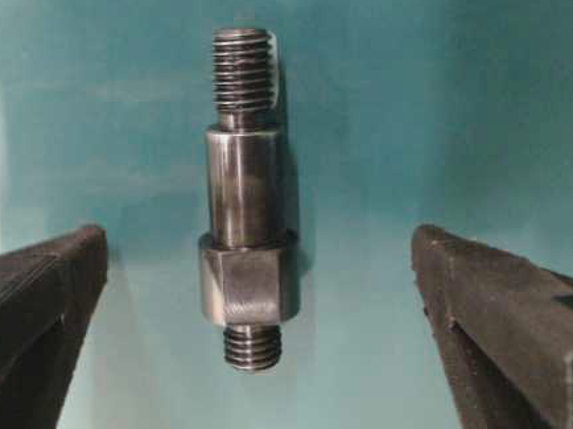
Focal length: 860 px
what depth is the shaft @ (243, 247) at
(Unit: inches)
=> 6.2
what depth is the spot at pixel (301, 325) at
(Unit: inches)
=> 7.1
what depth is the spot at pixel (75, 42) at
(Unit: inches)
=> 6.1
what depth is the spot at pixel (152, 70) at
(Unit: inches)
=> 6.3
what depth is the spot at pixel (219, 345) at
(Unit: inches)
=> 7.1
